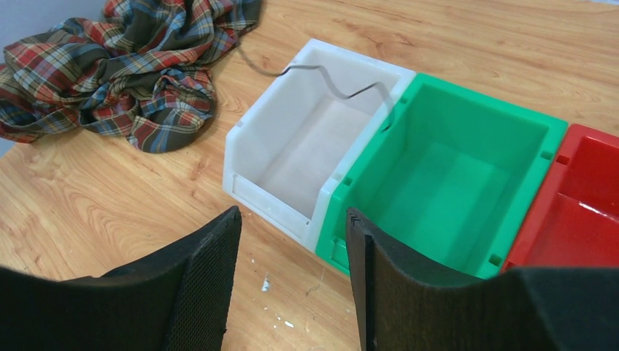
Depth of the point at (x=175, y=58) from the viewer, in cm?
40.4
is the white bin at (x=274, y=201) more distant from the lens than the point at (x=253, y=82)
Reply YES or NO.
NO
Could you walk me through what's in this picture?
A white, a green and a red plastic bin stand in a row on a wood-grain table, and all of them look empty where their insides can be seen. A crumpled plaid cloth lies at the upper left, and a thin grey curved line runs from near it over the white bin to the green one. Two dark gripper fingers reach in from the bottom edge.
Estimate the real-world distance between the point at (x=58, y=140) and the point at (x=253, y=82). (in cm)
31.5
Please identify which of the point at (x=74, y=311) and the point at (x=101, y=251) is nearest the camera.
point at (x=74, y=311)
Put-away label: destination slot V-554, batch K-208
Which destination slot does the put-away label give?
V-554
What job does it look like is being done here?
Possibly sorting items into bins
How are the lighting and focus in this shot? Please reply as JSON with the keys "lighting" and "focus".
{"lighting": "bright and fairly even", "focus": "mostly clear"}
